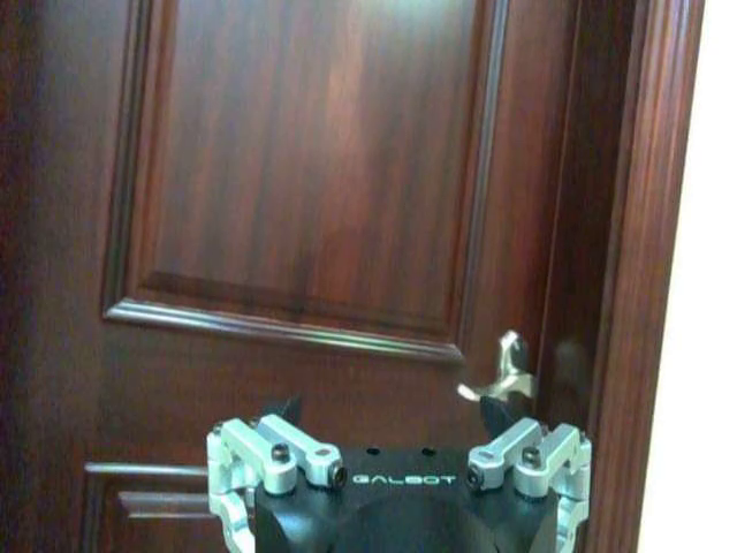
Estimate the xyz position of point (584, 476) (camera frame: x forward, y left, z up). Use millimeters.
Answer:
(141, -79, -56)

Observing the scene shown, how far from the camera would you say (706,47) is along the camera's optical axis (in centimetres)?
47.7

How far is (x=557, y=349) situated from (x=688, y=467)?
0.679ft

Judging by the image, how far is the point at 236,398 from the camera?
44.1 cm

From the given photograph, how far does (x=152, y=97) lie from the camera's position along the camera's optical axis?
1.335 ft

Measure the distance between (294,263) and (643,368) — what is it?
16.85 inches

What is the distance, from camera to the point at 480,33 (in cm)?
50.2

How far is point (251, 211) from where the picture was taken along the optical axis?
439 millimetres

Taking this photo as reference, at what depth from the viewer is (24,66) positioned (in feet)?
1.223

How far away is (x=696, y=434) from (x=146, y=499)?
695mm

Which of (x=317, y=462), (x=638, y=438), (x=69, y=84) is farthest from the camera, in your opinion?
(x=638, y=438)

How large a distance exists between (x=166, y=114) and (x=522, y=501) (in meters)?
0.449

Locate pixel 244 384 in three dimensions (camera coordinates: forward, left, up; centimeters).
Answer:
(44.3, 15.7, -9.3)

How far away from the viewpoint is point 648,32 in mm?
442

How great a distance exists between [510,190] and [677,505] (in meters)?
0.384

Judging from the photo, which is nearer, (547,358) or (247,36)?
(247,36)

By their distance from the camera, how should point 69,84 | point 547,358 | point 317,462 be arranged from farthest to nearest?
point 547,358
point 69,84
point 317,462

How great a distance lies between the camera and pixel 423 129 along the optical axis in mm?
488

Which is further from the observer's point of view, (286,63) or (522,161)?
(522,161)

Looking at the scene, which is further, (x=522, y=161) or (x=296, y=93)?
(x=522, y=161)

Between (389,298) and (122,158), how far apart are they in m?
0.328

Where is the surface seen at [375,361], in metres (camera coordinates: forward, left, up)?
(0.482, 0.001, -0.078)

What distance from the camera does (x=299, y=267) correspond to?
456 millimetres
